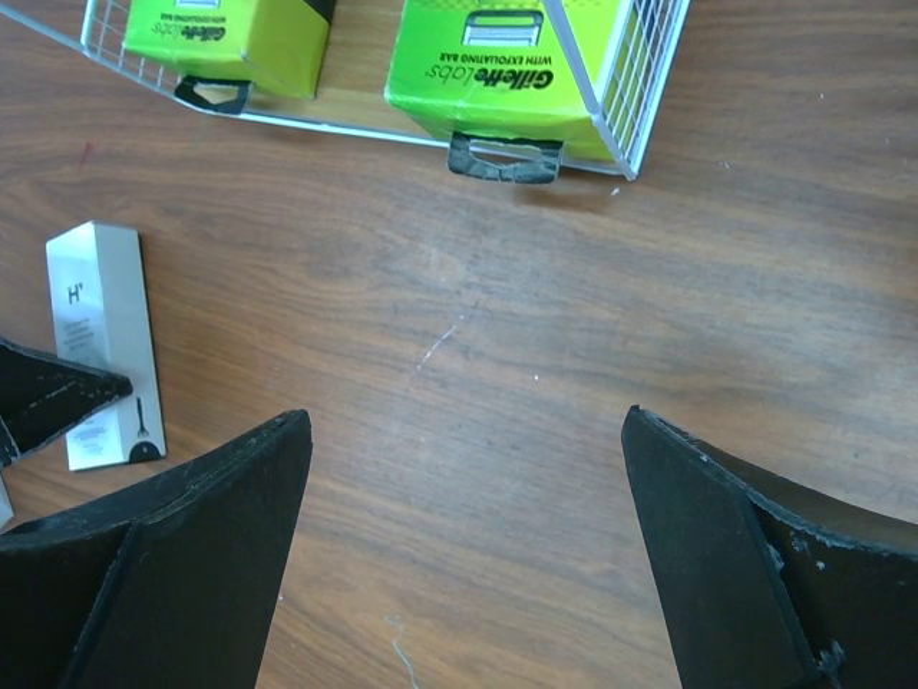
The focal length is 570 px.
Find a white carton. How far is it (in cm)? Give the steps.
Position in the image: (101, 315)
Edge pixels: (87, 223), (118, 462)
Span in pixels = √((118 − 87)² + (462 − 223)²) = 241 px
Actual span ≈ 16.3 cm
Distance = focal length × actual span / span in pixels = 570 × 16.3 / 241 = 38.6 cm
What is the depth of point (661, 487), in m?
0.119
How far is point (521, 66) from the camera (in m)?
0.221
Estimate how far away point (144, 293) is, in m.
0.401
